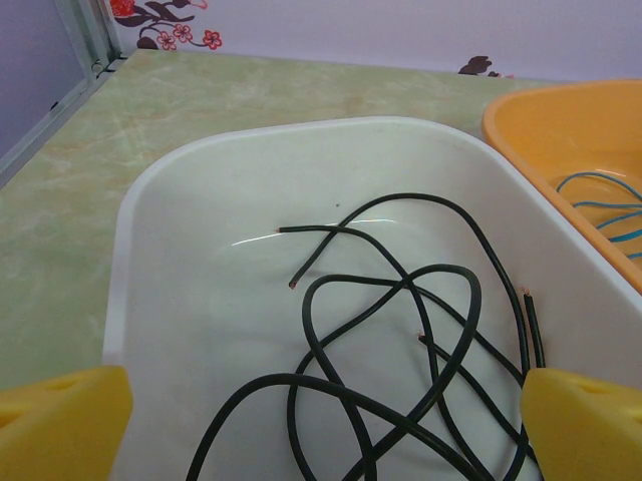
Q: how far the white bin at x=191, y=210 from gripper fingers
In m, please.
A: about 0.104 m
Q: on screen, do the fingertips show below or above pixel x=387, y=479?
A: above
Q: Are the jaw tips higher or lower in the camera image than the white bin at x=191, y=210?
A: lower
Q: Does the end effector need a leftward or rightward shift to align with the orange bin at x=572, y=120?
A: right
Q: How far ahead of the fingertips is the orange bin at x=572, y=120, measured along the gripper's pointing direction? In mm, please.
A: about 183 mm
